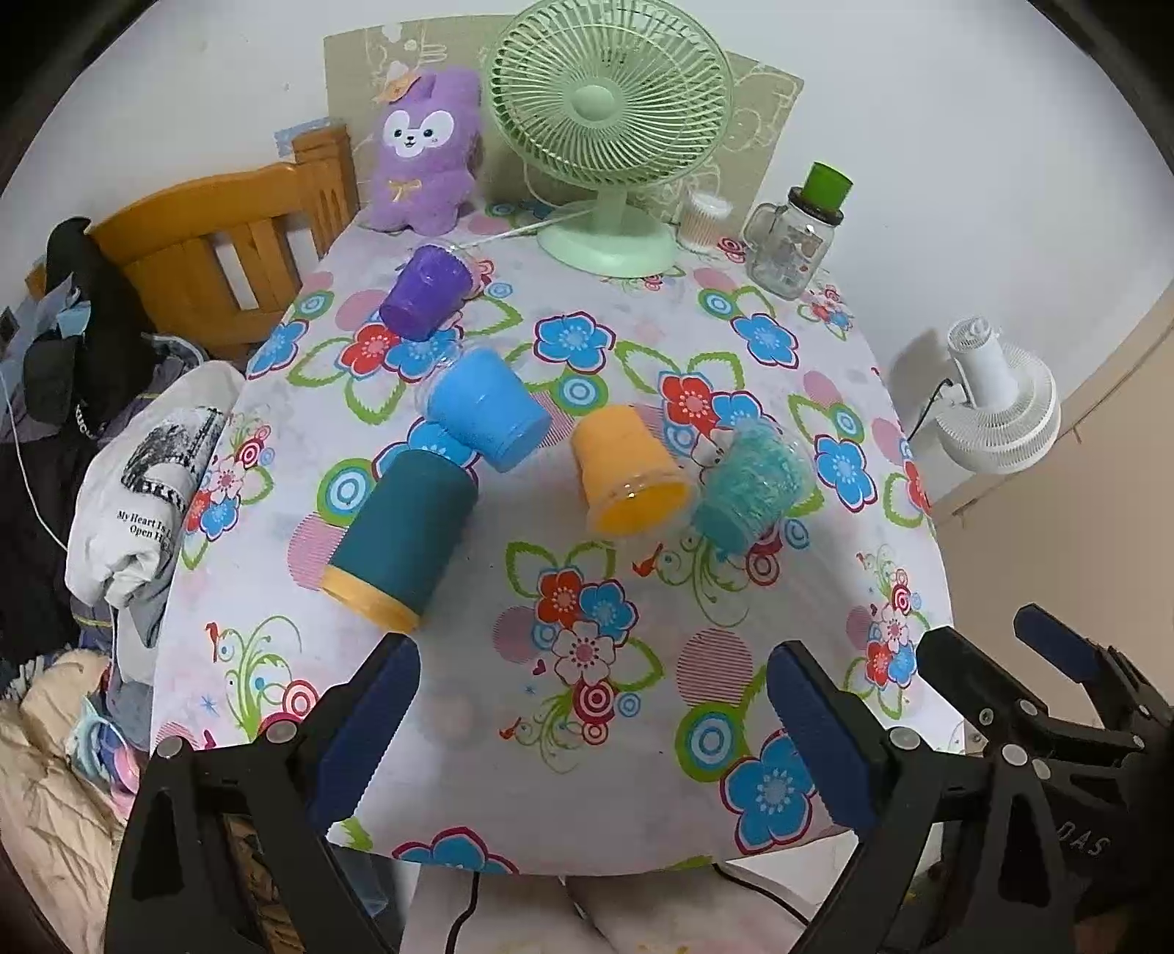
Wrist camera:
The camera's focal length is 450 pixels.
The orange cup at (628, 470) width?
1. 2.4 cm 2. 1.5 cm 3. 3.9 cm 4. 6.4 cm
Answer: 4
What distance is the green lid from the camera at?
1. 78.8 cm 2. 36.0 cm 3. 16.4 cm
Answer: 2
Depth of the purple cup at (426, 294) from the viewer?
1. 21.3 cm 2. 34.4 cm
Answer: 2
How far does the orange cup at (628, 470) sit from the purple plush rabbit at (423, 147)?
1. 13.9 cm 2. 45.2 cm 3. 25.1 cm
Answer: 2
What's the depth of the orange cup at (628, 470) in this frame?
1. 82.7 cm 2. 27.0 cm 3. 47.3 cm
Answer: 2
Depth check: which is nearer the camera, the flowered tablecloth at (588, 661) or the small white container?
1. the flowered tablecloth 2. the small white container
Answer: 1
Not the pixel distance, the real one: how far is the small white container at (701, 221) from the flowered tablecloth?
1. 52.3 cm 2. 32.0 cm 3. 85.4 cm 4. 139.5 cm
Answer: 1
